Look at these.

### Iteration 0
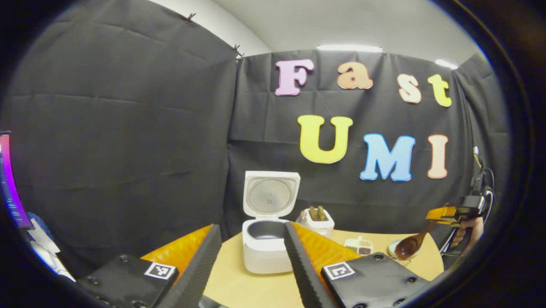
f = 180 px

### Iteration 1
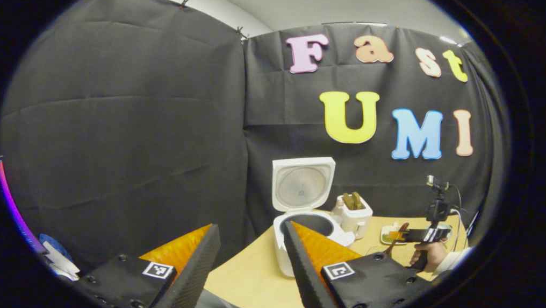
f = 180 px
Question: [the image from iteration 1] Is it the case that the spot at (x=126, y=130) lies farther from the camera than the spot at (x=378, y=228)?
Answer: no

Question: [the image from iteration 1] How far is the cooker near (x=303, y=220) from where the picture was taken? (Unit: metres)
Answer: 0.734 metres

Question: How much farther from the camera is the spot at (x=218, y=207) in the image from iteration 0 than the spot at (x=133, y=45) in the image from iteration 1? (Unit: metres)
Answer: 0.804 metres

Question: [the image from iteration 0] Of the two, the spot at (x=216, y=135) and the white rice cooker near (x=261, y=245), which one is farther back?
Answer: the spot at (x=216, y=135)

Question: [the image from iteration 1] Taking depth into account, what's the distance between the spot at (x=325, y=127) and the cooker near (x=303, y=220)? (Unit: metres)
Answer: 0.657 metres

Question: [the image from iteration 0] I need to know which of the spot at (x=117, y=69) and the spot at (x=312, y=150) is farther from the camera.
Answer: the spot at (x=312, y=150)

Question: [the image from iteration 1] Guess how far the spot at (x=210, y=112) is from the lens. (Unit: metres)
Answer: 0.955 metres

